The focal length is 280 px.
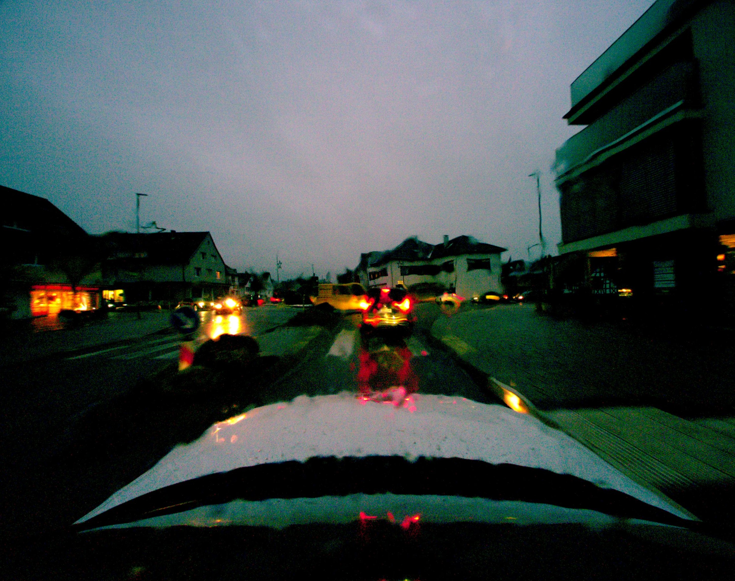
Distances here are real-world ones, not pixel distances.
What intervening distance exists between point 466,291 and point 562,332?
3545 cm

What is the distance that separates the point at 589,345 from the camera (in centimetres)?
624

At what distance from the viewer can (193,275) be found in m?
42.8

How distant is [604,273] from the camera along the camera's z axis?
37.4ft

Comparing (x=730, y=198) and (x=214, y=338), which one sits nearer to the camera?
(x=214, y=338)

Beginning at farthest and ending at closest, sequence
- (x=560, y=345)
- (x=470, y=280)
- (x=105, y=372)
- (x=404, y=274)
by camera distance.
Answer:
(x=404, y=274) → (x=470, y=280) → (x=560, y=345) → (x=105, y=372)

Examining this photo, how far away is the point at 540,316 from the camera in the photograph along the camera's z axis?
43.6ft

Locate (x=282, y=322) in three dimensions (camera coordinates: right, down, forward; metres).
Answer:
(-4.45, 1.65, 13.52)

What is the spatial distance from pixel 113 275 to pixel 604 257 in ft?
188

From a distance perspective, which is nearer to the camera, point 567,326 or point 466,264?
point 567,326

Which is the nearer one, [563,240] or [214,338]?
[214,338]

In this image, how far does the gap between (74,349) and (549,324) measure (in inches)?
576

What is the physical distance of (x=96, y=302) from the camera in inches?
1111

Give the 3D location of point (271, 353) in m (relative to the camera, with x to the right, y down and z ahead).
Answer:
(-2.45, 1.54, 6.69)

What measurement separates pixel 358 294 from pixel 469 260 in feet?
97.0

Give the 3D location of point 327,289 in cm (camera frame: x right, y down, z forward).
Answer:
(-294, 6, 1790)

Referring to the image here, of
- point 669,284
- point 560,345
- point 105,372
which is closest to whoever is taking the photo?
point 105,372

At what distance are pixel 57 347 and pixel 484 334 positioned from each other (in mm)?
12420

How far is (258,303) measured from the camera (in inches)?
1459

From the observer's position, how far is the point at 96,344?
330 inches

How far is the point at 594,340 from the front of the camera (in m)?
6.71

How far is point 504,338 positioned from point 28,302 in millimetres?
34718

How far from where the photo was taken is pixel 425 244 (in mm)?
55889
